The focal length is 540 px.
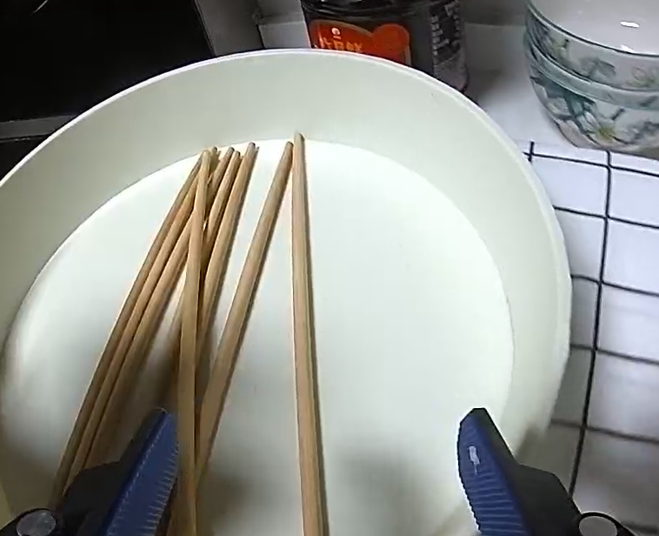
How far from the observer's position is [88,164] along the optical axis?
0.289 m

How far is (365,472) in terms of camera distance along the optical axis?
190 millimetres

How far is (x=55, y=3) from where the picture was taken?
13.02 inches

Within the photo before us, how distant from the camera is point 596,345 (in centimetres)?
22.4

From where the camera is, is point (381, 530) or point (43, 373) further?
point (43, 373)

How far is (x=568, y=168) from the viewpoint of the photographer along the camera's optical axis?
27.5 centimetres

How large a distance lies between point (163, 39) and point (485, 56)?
228 millimetres

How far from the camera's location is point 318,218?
10.61 inches

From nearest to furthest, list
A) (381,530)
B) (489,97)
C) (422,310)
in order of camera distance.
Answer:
(381,530)
(422,310)
(489,97)

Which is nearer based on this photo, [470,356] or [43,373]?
[470,356]

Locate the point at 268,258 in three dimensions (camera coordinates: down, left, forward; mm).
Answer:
(-4, 30, 259)

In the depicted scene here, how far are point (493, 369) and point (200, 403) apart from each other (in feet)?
0.400

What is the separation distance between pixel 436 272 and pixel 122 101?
197mm

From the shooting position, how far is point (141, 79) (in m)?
0.375

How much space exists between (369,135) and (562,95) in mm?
110

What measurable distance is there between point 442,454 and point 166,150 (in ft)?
0.760

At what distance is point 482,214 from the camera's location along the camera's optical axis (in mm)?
234

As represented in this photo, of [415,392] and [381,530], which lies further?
[415,392]

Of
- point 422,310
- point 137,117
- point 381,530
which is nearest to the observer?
point 381,530

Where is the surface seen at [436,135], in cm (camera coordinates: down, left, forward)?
(-6.2, -5.0, 24.2)

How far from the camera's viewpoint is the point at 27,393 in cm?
23.6

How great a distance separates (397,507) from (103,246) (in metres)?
0.213

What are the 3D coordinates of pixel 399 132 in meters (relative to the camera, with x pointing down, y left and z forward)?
(-0.068, -0.035, 0.263)
